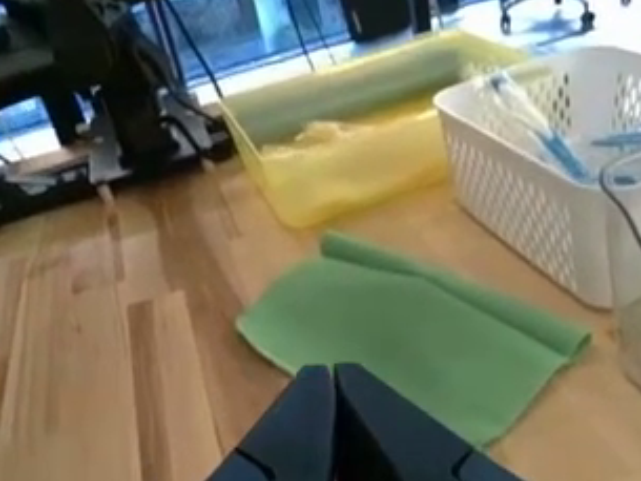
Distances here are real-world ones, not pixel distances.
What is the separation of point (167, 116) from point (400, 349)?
404mm

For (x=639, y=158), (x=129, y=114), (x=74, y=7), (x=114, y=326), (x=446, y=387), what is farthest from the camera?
(x=129, y=114)

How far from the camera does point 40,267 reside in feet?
1.879

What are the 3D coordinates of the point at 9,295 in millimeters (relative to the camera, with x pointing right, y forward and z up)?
(-255, 541, -45)

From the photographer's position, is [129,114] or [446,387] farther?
[129,114]

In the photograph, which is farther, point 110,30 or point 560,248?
point 110,30

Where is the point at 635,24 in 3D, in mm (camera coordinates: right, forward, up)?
(1422, 3222, 978)

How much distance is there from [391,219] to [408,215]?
0.013 m

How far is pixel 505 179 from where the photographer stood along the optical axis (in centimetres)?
43.2

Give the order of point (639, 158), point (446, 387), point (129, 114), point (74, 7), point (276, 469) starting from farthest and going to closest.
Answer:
point (129, 114), point (74, 7), point (446, 387), point (639, 158), point (276, 469)

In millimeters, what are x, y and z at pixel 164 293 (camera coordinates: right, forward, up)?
(-117, 501, -40)

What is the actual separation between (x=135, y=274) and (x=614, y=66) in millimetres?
393

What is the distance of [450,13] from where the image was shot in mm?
3695

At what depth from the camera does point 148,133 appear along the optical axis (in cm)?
67.5

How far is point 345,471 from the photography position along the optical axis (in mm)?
87

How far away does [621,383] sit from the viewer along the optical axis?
35.1 cm

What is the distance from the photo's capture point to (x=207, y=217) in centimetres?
59.1

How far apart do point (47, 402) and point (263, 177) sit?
0.240m

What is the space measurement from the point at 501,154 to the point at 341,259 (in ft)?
0.419

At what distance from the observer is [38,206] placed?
66.6cm

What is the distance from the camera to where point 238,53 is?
3.502 meters

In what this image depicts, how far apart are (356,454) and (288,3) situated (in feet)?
11.835

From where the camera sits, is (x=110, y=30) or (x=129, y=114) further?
(x=129, y=114)
